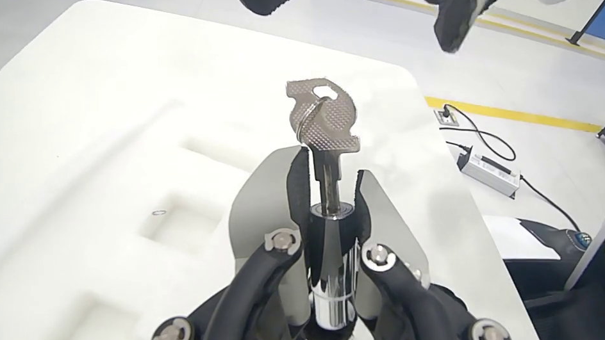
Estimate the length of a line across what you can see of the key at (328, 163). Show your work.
Actual span ≈ 5.1 cm
Edge pixels: (318, 78), (334, 214)
Span in pixels = √((334 - 318)² + (214 - 78)²) = 137 px
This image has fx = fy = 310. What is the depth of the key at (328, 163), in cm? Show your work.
Depth = focal length · actual span / span in pixels = 310 · 5.1 / 137 = 11.5 cm
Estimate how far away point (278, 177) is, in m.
0.105
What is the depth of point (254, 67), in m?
0.471
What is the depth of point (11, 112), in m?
0.297
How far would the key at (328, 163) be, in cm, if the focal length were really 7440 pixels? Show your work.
Depth = focal length · actual span / span in pixels = 7440 · 5.1 / 137 = 277.0 cm
